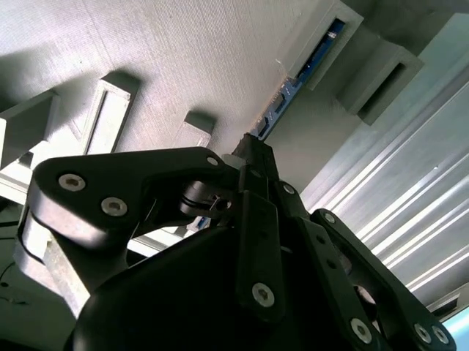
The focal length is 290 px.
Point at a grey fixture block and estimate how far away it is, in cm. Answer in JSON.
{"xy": [390, 67], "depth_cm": 12.9}
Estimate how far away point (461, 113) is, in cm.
16.8
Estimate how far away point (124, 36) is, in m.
0.145
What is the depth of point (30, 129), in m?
0.156
